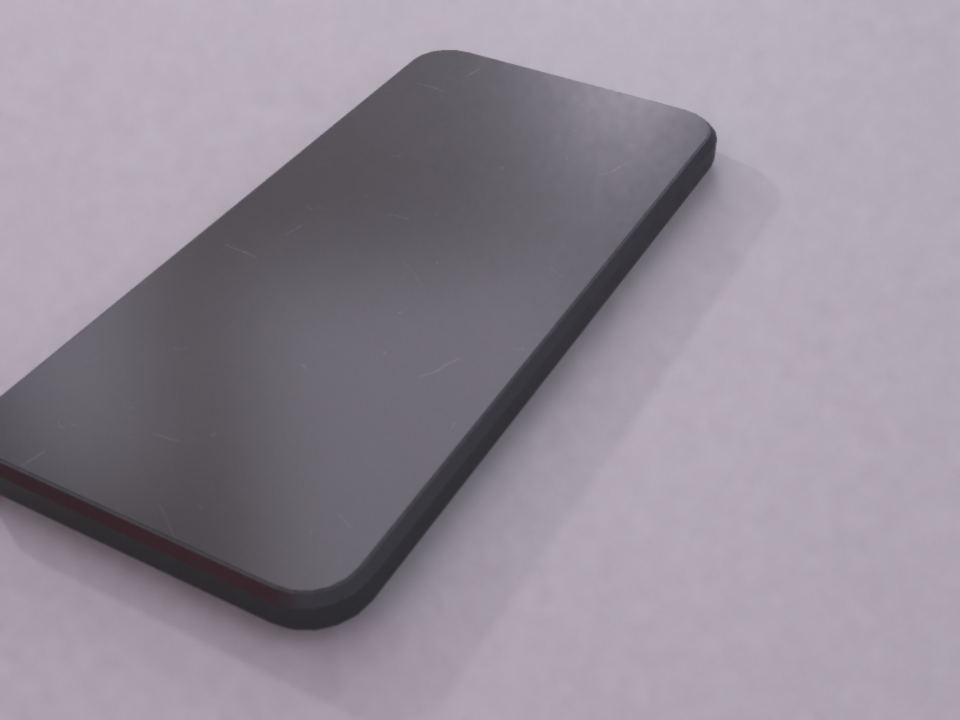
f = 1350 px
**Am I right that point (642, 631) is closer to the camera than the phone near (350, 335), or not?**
yes

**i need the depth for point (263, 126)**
That's 0.311 metres.

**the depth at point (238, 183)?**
Its depth is about 0.293 metres.

